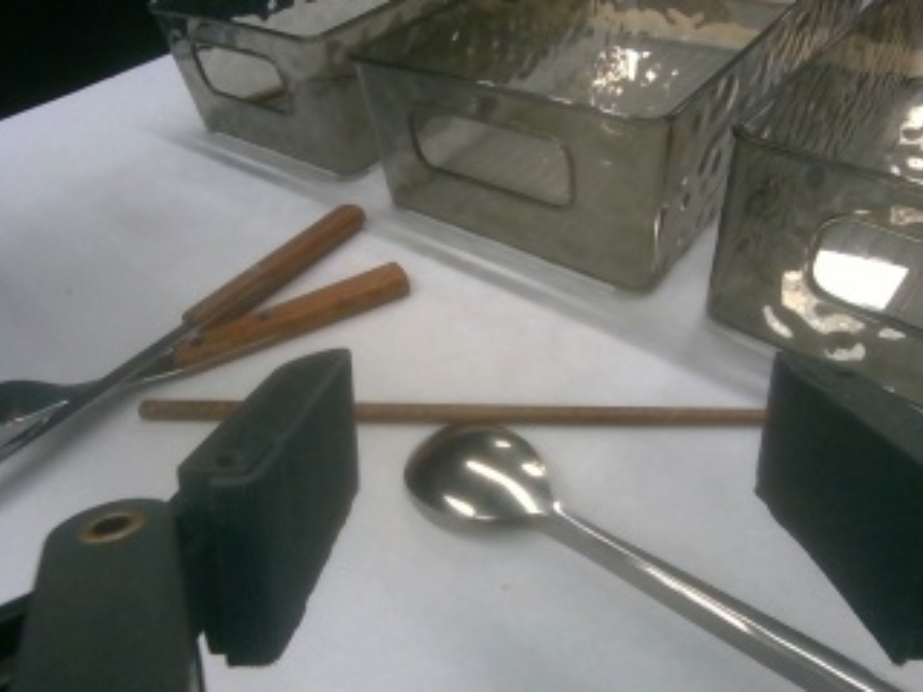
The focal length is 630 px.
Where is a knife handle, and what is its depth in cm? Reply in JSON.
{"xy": [232, 301], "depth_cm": 26.7}
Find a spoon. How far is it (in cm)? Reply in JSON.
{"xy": [474, 471], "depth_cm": 20.6}
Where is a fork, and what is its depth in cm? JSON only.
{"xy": [15, 410], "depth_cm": 22.9}
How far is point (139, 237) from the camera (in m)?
0.33
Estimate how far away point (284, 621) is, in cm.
7.1
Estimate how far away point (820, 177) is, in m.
0.18
